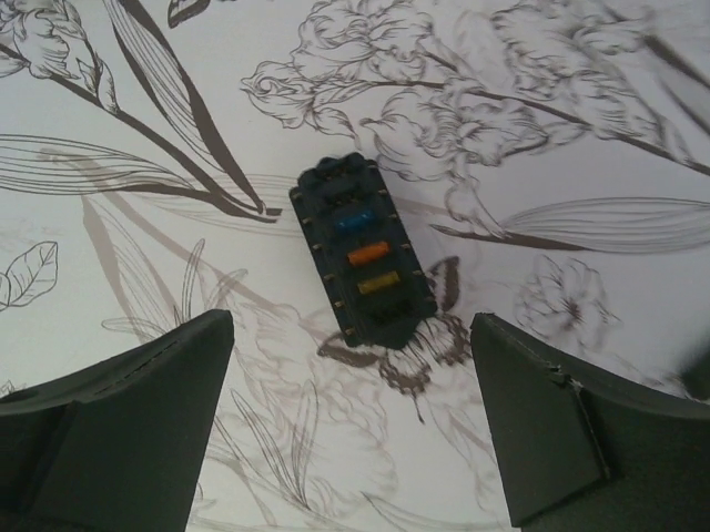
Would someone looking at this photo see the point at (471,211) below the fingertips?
No

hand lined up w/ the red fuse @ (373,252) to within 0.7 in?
No

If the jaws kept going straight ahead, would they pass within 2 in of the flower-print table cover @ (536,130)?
No

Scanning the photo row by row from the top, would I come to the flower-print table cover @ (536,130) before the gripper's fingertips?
Yes

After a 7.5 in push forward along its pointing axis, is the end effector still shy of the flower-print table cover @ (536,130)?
No

